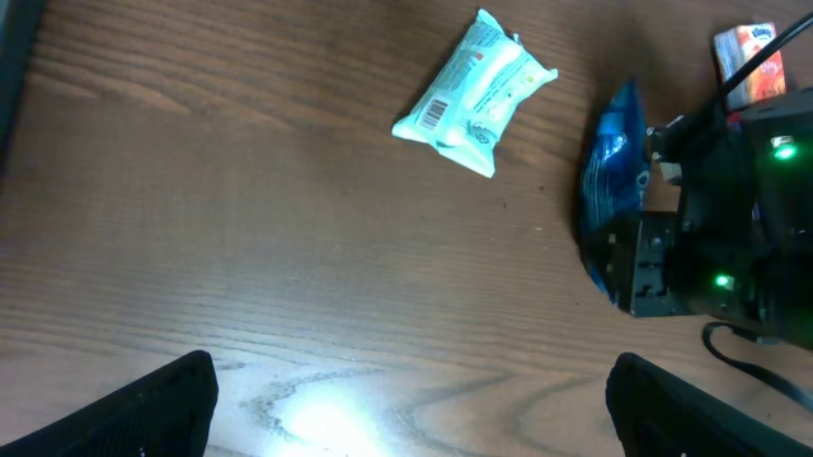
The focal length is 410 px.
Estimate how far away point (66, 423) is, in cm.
6.4
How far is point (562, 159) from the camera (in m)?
0.366
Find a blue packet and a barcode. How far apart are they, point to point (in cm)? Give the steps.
Blue packet: pixel (614, 183), depth ≈ 33.8 cm
Barcode: pixel (433, 113), depth ≈ 31.0 cm
Gap in the image plane ≈ 15.8 cm
Depth gap = 33.8 - 31.0 = 2.8 cm
Total distance = √(gap in the image plane² + depth gap²) = √(15.8² + 2.8²) = 16.0 cm
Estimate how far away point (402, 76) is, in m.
0.337
